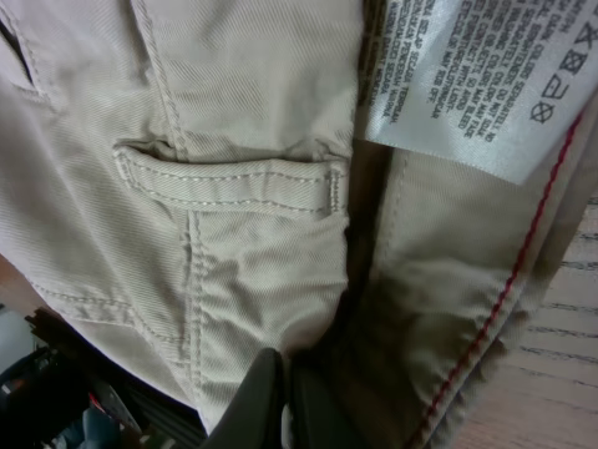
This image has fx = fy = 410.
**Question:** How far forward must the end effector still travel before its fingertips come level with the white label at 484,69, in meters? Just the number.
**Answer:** 0.006

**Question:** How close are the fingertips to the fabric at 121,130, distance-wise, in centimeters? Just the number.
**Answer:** 8.7

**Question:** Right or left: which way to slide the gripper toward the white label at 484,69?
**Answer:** right

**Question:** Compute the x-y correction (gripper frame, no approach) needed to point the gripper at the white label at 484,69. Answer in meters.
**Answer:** right by 0.036, up by 0.066

